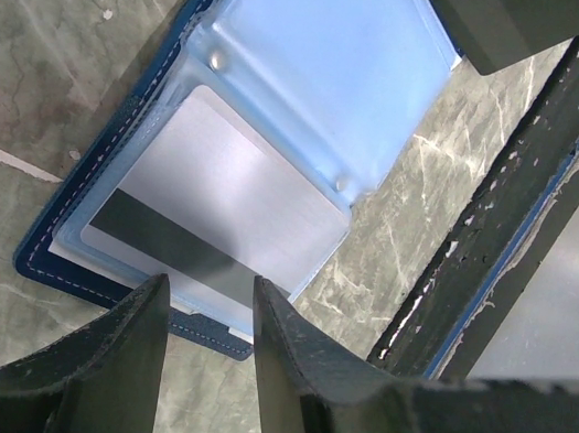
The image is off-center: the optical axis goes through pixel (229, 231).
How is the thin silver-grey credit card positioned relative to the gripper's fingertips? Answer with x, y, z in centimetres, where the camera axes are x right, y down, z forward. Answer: 0.1, -2.2, -0.3
